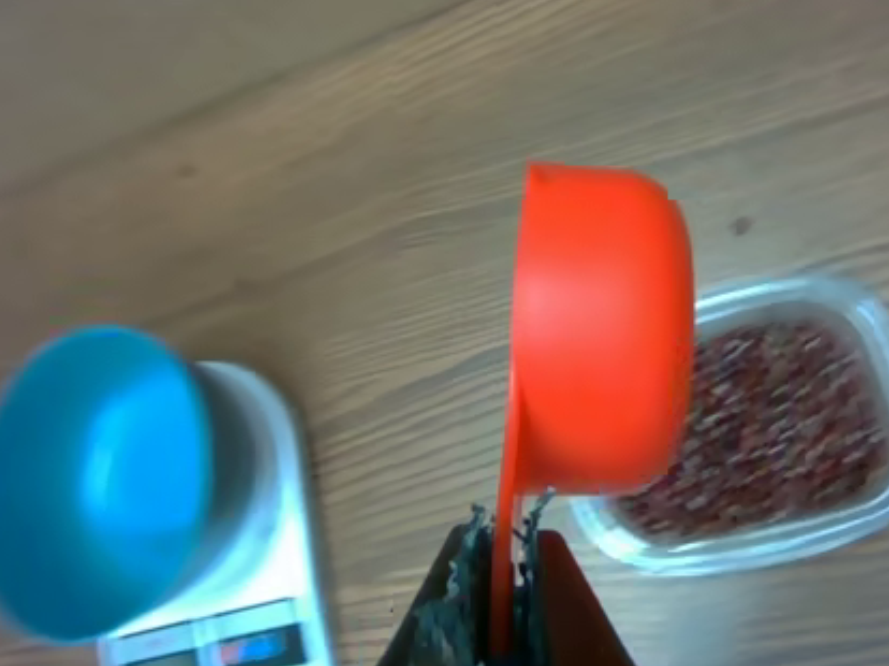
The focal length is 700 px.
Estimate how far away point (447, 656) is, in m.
0.060
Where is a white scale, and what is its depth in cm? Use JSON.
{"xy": [232, 643], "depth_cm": 41.9}
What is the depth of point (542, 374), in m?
0.089
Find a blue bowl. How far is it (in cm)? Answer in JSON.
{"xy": [89, 484], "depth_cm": 44.5}
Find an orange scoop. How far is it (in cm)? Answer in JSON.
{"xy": [565, 454], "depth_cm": 9.3}
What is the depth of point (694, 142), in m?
0.425
